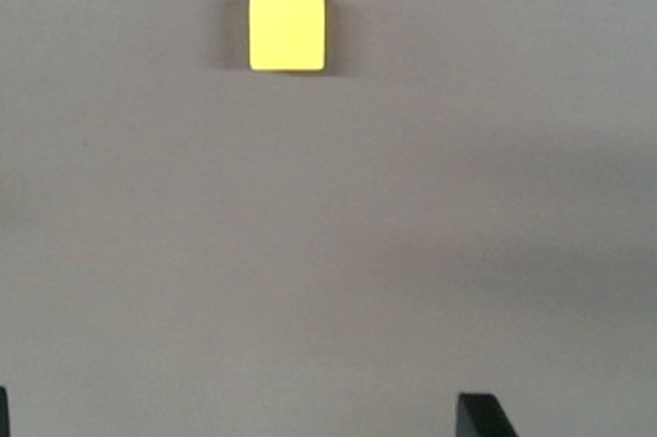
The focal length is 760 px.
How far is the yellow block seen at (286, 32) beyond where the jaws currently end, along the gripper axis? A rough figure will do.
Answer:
Around 335 millimeters forward.
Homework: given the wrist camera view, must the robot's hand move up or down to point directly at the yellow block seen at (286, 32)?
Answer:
In the picture, up.
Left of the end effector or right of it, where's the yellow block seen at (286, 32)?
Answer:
Right for the yellow block seen at (286, 32).
